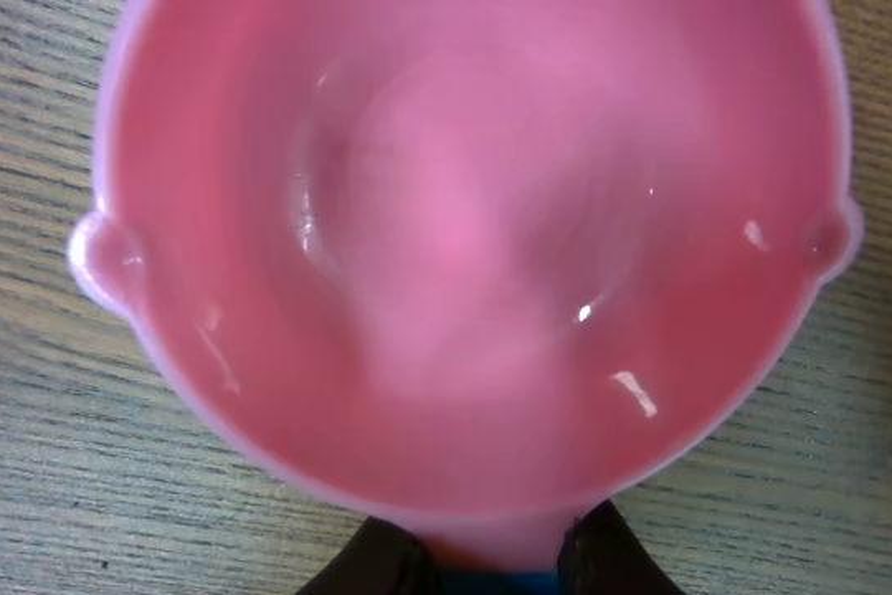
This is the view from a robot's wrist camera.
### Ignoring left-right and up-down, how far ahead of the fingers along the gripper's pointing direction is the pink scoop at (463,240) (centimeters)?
1.3 cm

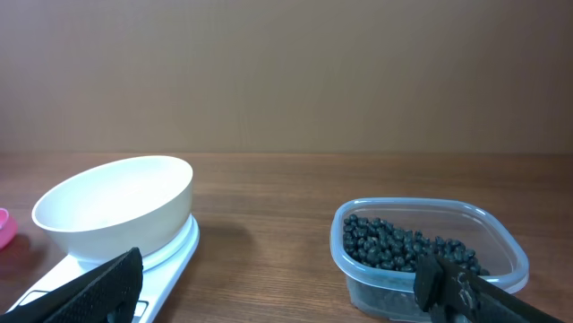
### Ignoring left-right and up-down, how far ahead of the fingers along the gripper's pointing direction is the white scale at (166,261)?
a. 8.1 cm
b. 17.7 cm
b

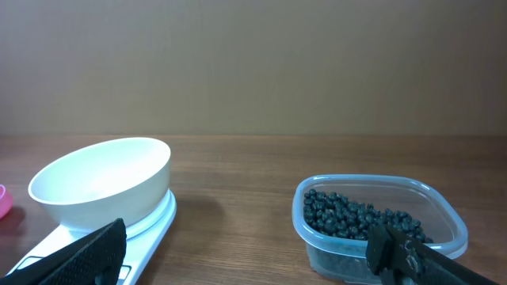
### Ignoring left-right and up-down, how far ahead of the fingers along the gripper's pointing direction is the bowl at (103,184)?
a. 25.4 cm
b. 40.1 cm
a

